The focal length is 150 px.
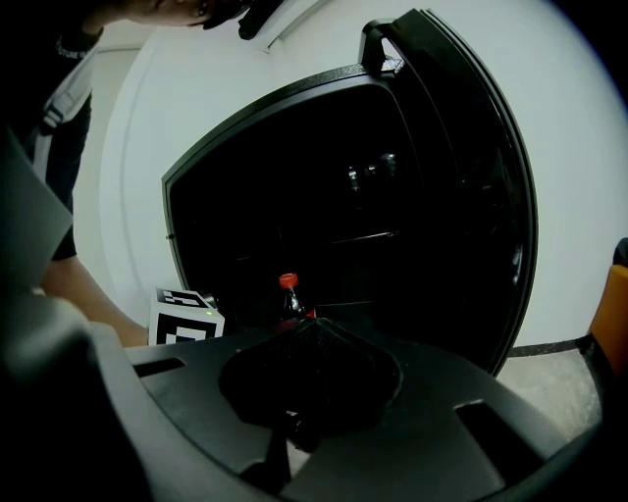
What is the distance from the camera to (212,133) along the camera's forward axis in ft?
0.428

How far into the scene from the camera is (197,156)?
0.143m

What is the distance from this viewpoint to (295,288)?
0.790 feet

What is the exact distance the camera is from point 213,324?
10.7 cm

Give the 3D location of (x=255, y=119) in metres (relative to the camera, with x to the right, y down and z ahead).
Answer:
(-0.059, -0.130, 0.115)

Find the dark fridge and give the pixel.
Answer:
(491, 197)

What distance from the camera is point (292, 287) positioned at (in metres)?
0.230

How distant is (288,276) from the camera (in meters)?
0.225

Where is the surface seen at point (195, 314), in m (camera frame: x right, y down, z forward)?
(-0.106, 0.059, 0.105)

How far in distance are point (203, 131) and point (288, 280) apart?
0.241 metres

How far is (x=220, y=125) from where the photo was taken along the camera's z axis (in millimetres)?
126

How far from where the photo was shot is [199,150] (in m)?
0.140
